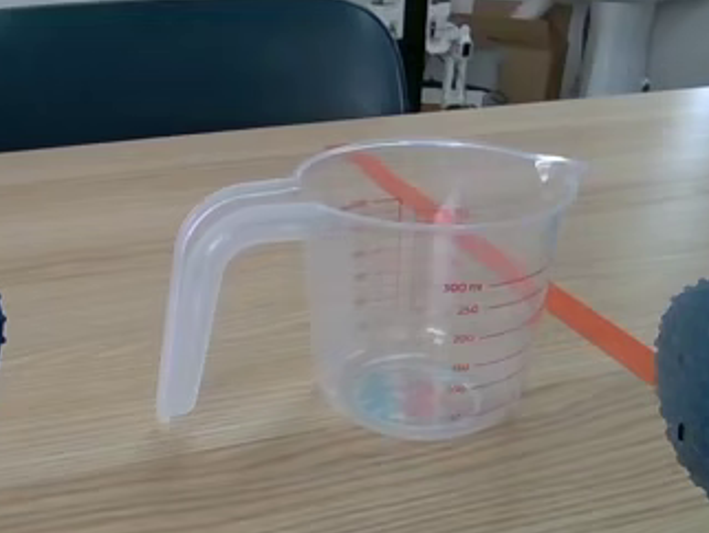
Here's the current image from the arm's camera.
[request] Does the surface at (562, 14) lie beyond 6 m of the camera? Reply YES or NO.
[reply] NO
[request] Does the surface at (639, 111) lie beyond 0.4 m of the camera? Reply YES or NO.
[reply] YES
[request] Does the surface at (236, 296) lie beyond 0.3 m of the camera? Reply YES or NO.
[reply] YES
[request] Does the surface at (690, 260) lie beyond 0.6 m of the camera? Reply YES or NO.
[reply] NO
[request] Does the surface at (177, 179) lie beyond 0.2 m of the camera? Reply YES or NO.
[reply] YES
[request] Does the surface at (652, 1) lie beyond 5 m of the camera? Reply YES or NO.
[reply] NO
